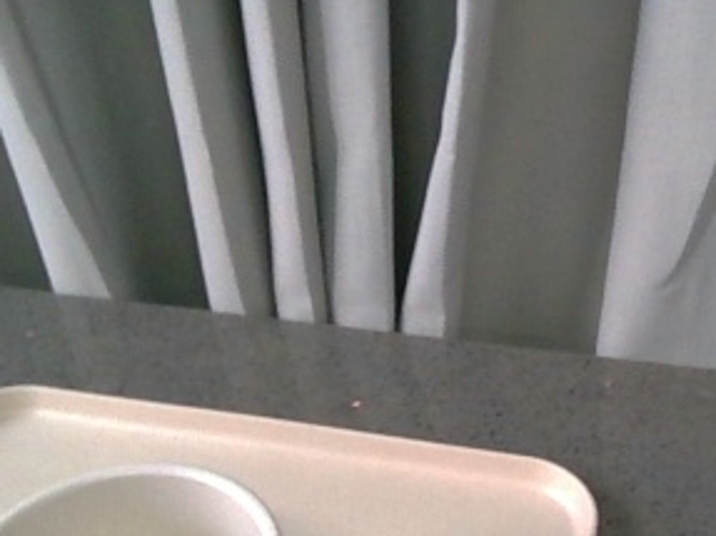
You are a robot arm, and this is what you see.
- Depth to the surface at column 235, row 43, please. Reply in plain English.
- Looking through the camera, the surface at column 235, row 43 is about 49.4cm away.
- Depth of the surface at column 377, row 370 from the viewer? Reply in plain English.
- Judging by eye, the surface at column 377, row 370 is 51.6cm from the camera.
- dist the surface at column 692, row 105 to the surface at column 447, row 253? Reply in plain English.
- The Euclidean distance from the surface at column 692, row 105 to the surface at column 447, row 253 measures 14.6cm.
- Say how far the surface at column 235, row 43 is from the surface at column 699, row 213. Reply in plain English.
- Straight-line distance, the surface at column 235, row 43 to the surface at column 699, row 213: 23.2cm.
